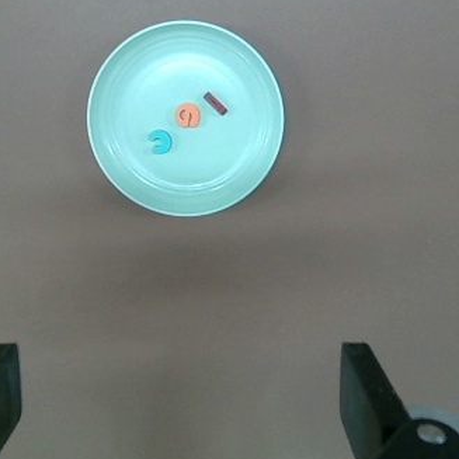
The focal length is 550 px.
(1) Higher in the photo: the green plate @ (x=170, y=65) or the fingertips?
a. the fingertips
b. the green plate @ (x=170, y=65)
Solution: b. the green plate @ (x=170, y=65)
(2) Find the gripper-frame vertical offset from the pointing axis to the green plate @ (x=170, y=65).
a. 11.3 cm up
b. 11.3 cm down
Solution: a. 11.3 cm up
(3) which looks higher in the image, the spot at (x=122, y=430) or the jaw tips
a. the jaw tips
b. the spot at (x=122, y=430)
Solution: a. the jaw tips
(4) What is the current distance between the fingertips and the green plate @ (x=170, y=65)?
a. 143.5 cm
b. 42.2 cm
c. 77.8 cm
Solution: b. 42.2 cm
